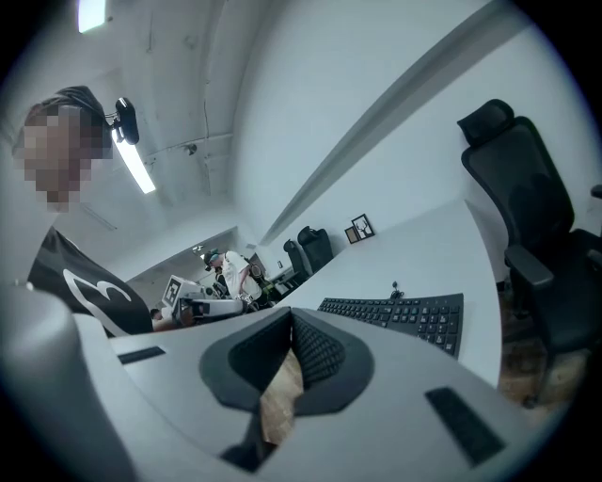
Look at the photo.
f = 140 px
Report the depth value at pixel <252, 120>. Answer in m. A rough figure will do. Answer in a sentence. The camera sees pixel <252, 120> at a depth of 1.37 metres.
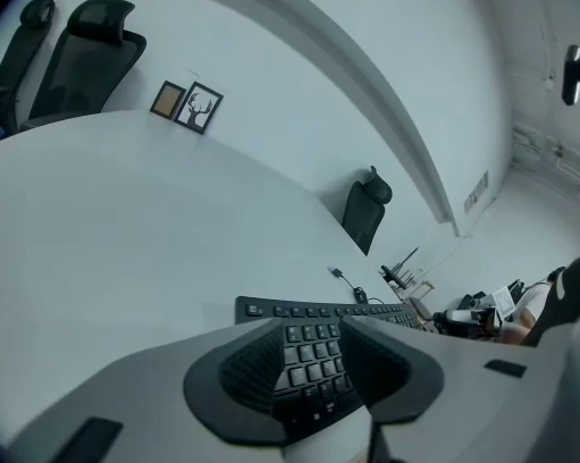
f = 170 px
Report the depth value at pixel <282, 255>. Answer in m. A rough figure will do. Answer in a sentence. The camera sees pixel <282, 255> at a depth of 0.30 metres.
